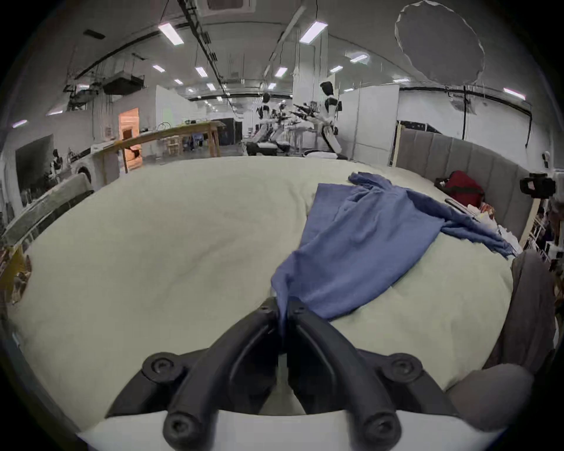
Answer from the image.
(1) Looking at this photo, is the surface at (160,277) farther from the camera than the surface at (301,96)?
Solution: no
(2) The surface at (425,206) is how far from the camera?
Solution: 29.3cm
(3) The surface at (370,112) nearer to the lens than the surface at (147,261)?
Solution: no
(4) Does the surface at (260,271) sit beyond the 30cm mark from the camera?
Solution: no
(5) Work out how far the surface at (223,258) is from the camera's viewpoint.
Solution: 18.1cm
